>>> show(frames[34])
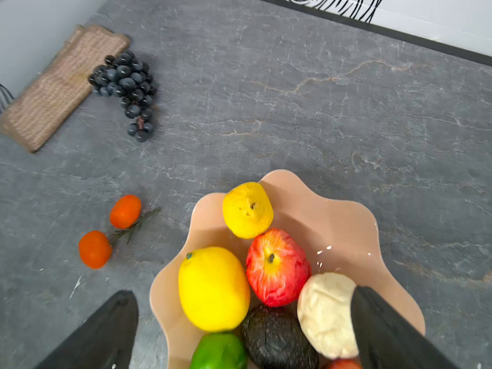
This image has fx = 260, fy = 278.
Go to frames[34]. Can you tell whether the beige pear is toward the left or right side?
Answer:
right
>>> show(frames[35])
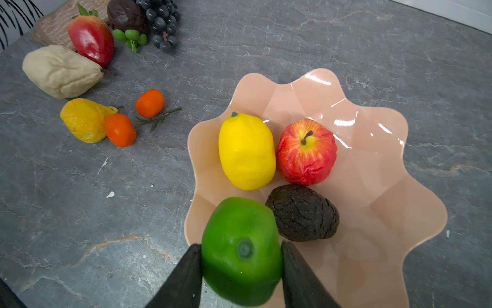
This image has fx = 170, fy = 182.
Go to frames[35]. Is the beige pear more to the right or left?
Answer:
left
